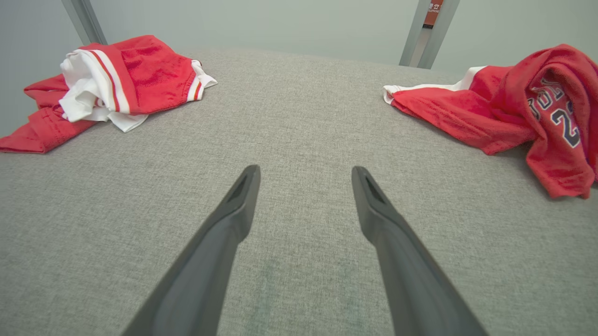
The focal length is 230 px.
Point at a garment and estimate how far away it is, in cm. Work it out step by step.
Position in the image: (528, 101)
Edges: (482, 149), (537, 51)
Apparent span = sqrt((537 - 482)^2 + (149 - 51)^2) = 112 px
True span ≈ 9.8 cm
Depth = focal length * true span / apparent span = 230 * 9.8 / 112 = 20.1 cm
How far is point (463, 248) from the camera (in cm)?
15.6
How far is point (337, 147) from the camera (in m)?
0.217
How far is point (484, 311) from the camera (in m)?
0.133
